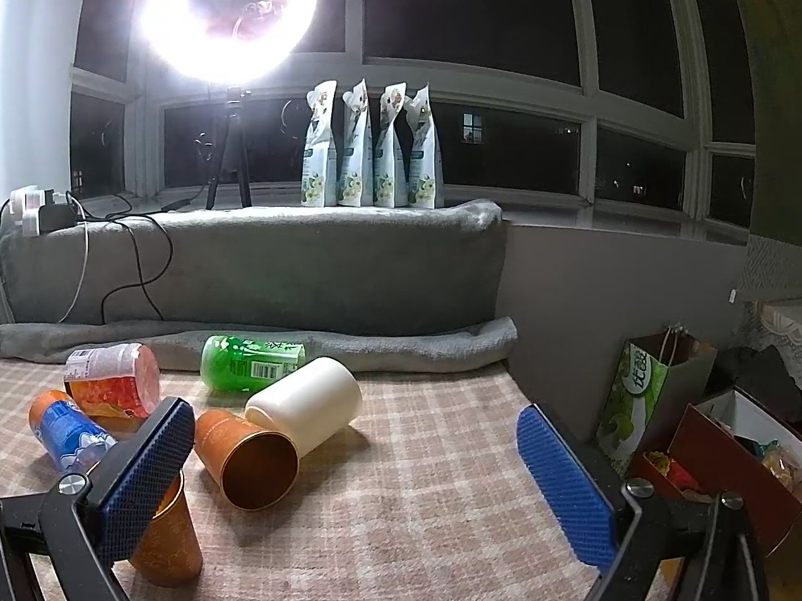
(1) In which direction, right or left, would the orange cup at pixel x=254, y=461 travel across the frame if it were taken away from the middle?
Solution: Left.
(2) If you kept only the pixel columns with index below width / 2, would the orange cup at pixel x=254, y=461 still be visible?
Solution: Yes.
